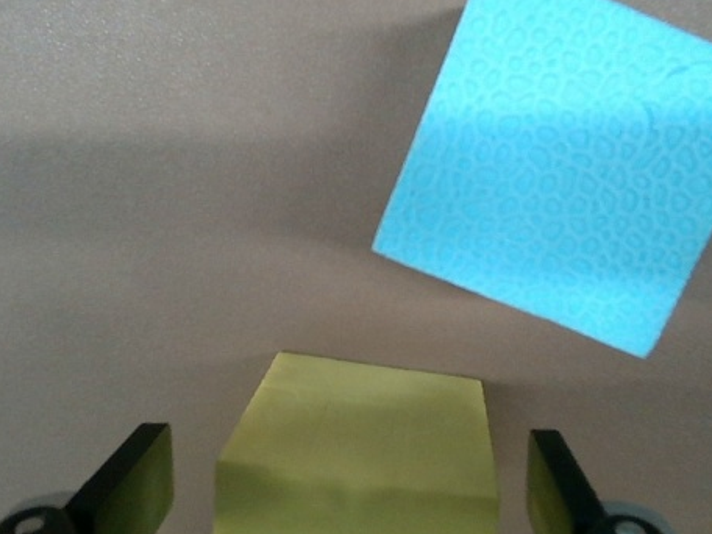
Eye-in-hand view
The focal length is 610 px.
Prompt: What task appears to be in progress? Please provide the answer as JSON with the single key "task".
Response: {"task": "positioning the open gripper around the yellow block, possibly to pick it up"}

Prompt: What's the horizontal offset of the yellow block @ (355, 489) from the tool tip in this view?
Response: That's 0.3 cm to the right.

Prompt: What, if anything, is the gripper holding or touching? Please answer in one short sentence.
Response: The gripper does not appear to be holding or touching anything.

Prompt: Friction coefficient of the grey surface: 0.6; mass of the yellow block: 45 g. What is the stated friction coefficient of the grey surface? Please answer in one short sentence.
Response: The stated friction coefficient of the grey surface is 0.6.

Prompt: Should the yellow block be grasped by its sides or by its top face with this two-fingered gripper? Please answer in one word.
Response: Sides

